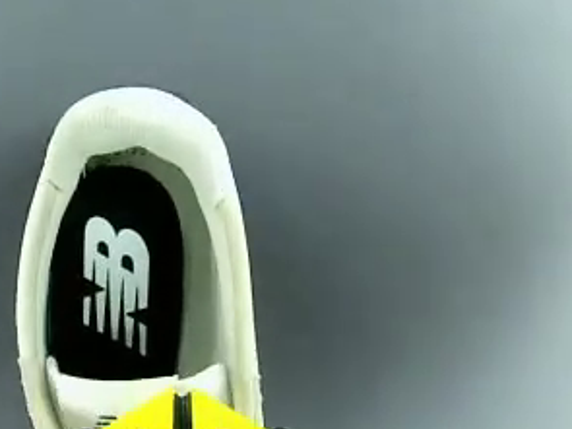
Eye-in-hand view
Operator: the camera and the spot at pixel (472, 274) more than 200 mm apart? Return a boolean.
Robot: true
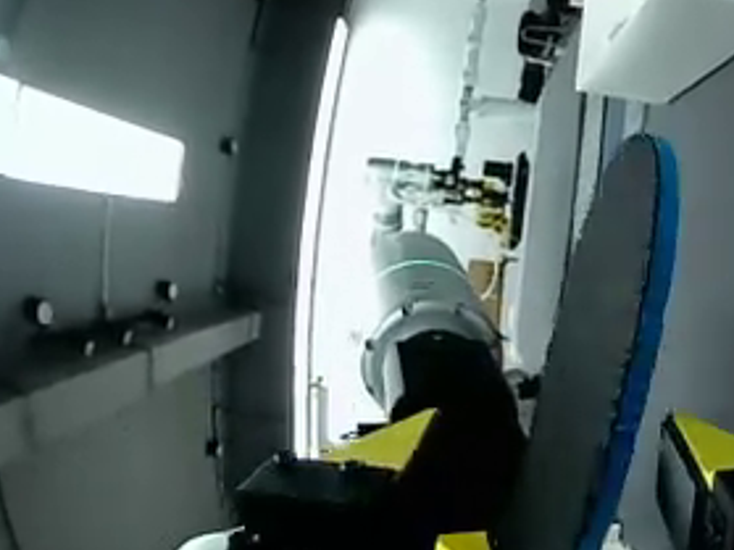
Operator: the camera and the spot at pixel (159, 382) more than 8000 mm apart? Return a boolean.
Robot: false
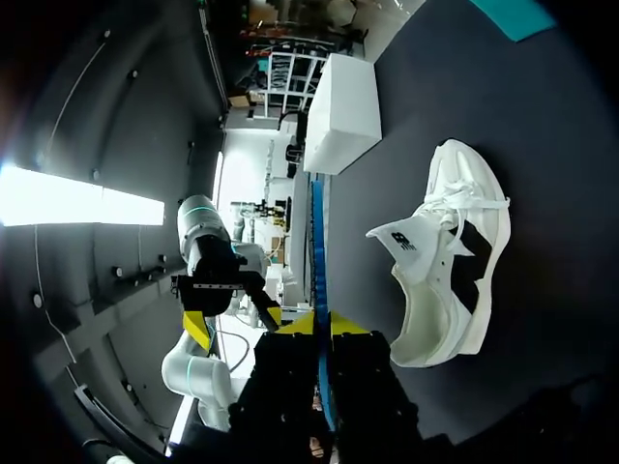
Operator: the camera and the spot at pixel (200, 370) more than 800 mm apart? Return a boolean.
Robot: false
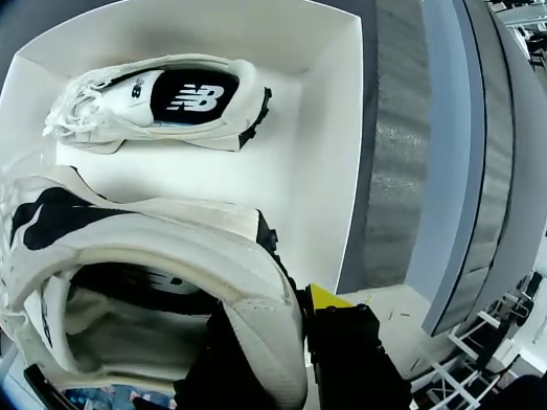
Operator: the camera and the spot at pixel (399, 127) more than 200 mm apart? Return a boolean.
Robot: true
